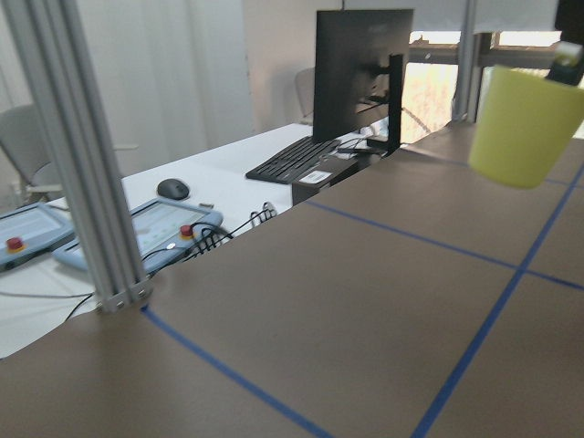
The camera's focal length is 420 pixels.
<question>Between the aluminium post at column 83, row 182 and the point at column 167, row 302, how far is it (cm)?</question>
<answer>18.9</answer>
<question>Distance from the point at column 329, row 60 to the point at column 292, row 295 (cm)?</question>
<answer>66.8</answer>
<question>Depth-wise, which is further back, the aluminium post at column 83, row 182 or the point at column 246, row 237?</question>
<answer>point at column 246, row 237</answer>
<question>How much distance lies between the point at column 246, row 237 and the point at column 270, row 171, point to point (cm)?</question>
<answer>57.0</answer>
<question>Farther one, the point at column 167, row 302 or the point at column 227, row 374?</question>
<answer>point at column 167, row 302</answer>
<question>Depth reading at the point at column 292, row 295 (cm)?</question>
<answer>57.1</answer>
